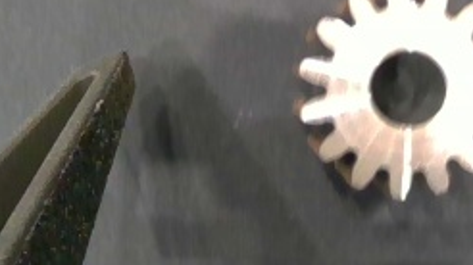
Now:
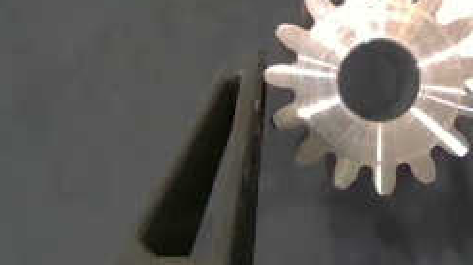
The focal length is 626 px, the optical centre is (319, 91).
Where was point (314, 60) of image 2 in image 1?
moved
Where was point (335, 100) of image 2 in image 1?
moved
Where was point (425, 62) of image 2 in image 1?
moved
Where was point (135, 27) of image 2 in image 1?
out of view
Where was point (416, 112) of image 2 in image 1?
moved
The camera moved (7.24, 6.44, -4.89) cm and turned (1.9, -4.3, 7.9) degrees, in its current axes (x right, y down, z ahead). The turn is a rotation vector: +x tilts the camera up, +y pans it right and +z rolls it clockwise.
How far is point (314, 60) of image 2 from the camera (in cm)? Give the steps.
Same point in image 1: it moved, so can't triangulate
Depth ≈ 11.5 cm
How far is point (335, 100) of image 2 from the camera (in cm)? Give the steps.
Same point in image 1: it moved, so can't triangulate
Depth ≈ 11.5 cm
